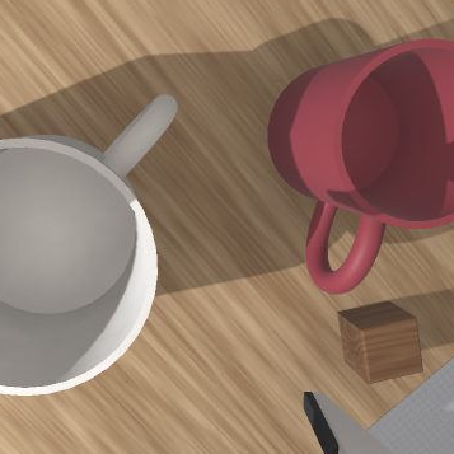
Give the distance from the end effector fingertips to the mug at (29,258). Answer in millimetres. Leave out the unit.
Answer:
150
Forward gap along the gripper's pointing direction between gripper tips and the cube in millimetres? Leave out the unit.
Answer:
129
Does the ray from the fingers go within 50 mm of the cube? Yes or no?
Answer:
no
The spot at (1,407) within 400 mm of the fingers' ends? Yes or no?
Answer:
yes
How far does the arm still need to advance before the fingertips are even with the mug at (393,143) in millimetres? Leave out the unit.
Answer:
161
